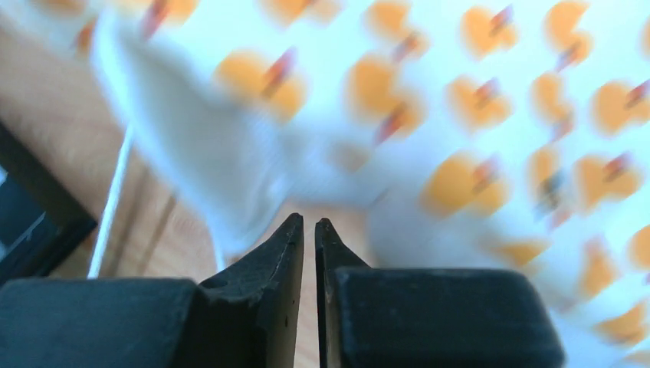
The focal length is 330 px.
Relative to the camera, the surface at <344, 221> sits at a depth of 24.2 centimeters.
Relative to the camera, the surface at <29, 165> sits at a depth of 24.0 centimeters.
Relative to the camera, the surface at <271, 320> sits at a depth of 7.4 centimeters.
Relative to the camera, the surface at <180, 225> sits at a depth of 25.1 centimeters.
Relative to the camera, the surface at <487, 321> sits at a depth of 3.1 centimeters.
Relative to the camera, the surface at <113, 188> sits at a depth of 25.2 centimeters.
